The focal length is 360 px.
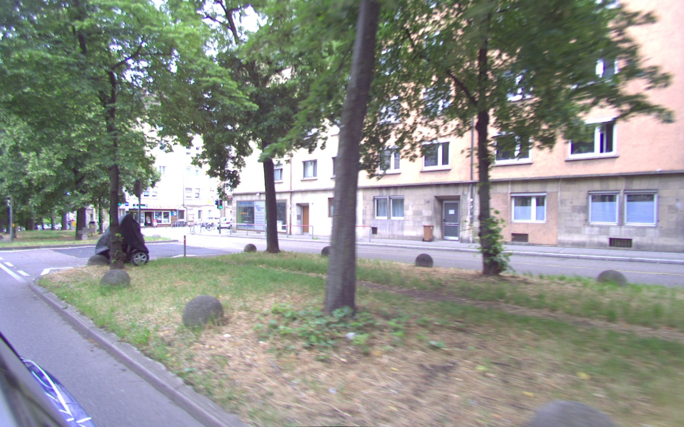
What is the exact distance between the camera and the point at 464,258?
1247 centimetres

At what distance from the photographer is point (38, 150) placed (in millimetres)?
20861

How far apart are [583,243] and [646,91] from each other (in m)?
13.8

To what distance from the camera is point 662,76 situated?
3.13 meters

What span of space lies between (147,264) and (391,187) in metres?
14.7

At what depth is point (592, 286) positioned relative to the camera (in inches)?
251

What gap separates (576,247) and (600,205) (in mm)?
1911

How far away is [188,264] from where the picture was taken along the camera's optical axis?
9619 mm

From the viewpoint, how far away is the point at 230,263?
9259 millimetres

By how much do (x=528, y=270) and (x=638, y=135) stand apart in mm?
10228

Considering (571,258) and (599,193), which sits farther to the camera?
(599,193)

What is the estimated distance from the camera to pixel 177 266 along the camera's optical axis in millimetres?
8981

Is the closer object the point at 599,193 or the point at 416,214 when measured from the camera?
the point at 599,193

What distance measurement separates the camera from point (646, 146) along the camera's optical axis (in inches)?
534

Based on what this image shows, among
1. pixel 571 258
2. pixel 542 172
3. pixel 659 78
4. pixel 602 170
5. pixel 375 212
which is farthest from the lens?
pixel 375 212

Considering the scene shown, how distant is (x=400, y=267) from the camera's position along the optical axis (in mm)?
8812

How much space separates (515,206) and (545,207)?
1309mm

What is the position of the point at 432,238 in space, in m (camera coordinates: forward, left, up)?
(19.41, -5.25, -1.42)

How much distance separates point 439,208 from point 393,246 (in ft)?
12.3

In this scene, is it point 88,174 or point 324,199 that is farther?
point 324,199

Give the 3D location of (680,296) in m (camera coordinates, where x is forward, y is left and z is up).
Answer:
(5.62, -5.44, -1.29)

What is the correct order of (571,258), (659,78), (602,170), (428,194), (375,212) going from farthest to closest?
(375,212) → (428,194) → (602,170) → (571,258) → (659,78)

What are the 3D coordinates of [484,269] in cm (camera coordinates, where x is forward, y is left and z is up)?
(901, -375, -142)
